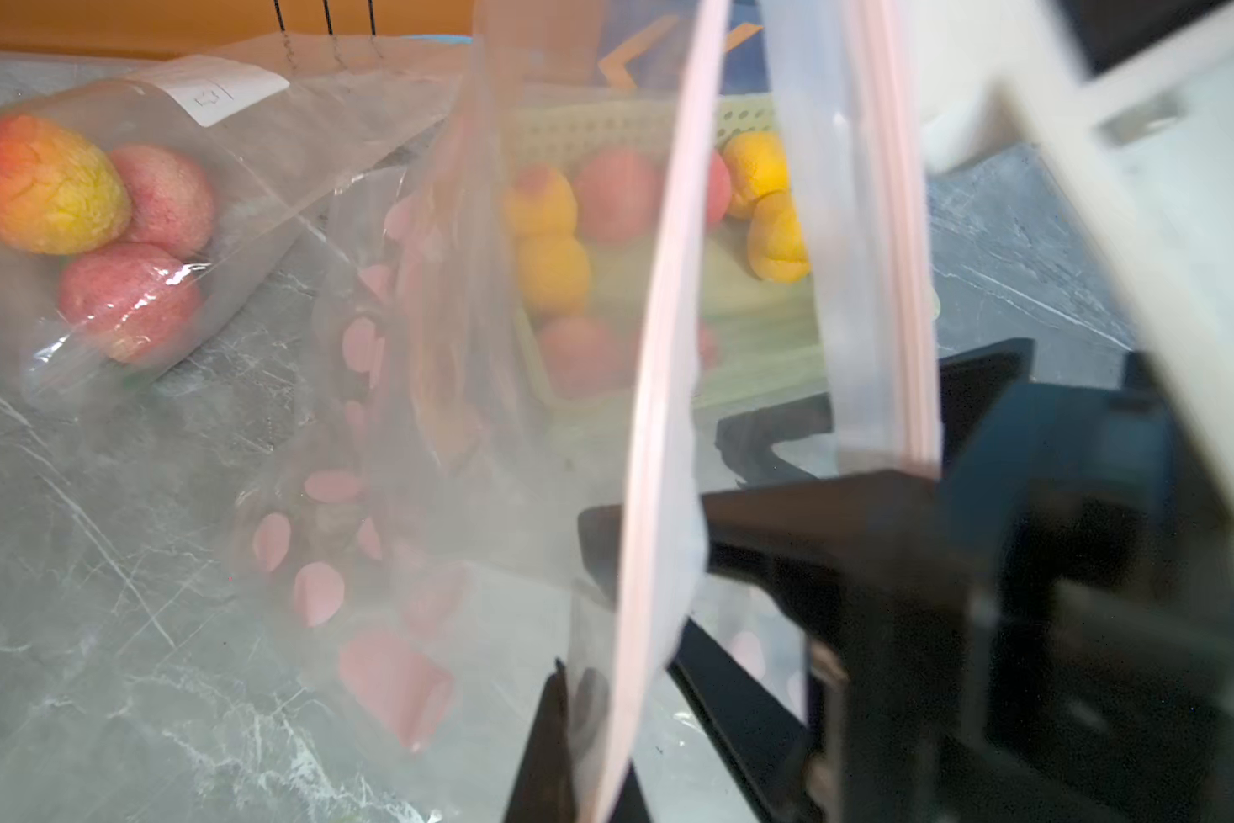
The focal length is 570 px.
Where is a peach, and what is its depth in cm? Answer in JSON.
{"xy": [45, 192], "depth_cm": 27.4}
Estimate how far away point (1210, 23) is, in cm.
5.9
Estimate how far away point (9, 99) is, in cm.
40.9
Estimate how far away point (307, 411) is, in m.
0.357
